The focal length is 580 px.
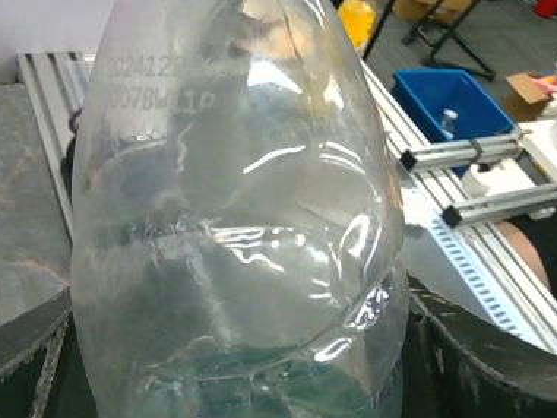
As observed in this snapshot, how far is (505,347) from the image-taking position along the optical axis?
87 millimetres

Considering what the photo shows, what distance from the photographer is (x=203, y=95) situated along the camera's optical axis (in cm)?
7.7

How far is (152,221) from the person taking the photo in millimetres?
77

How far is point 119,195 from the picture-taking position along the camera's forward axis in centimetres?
7.9

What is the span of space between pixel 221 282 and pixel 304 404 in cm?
2.2

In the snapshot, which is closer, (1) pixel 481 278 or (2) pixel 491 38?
(1) pixel 481 278

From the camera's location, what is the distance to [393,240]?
0.092 metres

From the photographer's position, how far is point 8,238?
584mm

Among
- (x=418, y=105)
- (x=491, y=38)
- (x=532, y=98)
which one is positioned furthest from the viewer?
(x=491, y=38)

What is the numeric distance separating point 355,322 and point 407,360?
0.022 m

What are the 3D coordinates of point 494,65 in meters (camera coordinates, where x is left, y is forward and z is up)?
(-1.138, 3.020, 0.760)

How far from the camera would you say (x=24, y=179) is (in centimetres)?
63.9

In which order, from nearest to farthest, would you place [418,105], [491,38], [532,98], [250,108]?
[250,108] → [418,105] → [532,98] → [491,38]

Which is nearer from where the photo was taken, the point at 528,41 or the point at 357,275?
the point at 357,275

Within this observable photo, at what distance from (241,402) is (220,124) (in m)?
0.039

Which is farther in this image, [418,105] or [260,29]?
[418,105]

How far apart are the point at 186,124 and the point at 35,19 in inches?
30.40

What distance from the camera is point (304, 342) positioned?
0.263ft

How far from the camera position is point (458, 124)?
1.901 m

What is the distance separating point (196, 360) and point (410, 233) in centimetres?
73.4

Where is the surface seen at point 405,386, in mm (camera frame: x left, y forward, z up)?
(-22, 102, -31)

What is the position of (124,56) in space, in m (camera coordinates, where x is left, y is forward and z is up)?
(0.022, 0.080, 0.022)

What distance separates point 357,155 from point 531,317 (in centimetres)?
76.6
